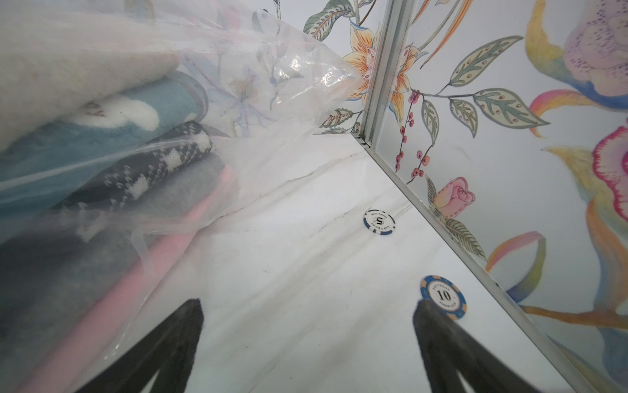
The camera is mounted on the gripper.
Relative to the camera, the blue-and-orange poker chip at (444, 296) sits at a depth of 211 mm.
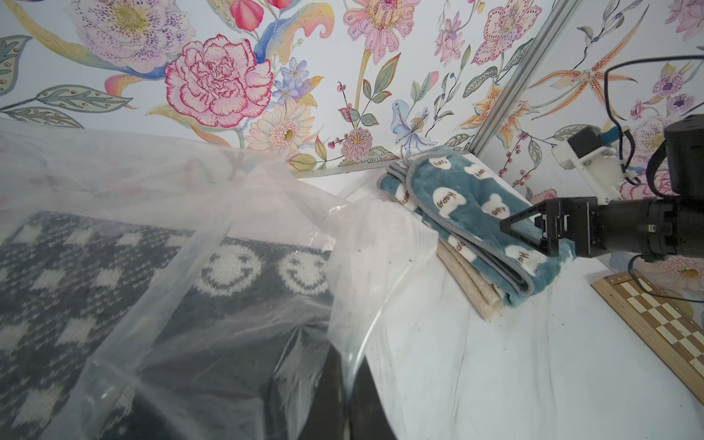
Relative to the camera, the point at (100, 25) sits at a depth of 288 mm.
